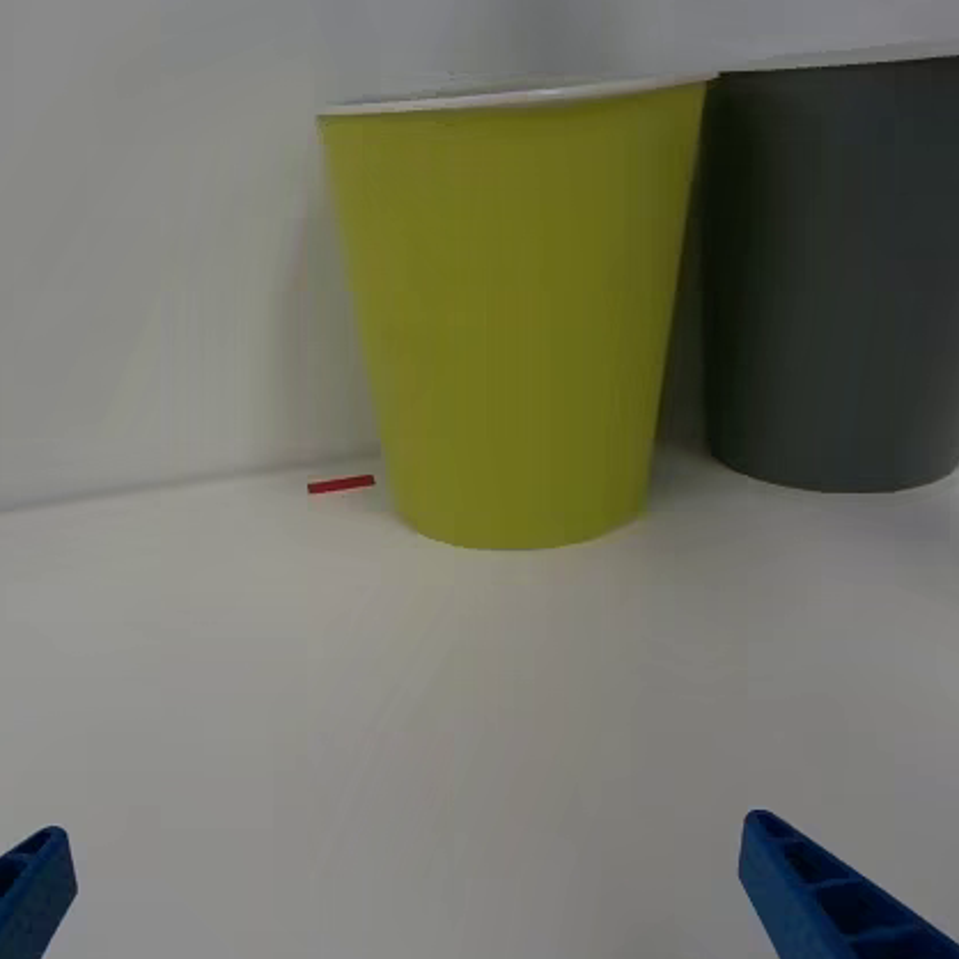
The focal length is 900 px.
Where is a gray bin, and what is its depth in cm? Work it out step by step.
Location: (843, 276)
Endpoints: (832, 67), (832, 492)
Size in the image = 492 - 67 = 425 px
True size ≈ 23.1 cm
Depth = focal length * true size / size in the image = 900 * 23.1 / 425 = 48.9 cm
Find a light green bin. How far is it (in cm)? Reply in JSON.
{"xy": [524, 310], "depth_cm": 43.2}
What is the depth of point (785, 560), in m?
0.480
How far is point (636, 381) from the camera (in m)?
0.482
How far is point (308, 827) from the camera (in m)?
0.336
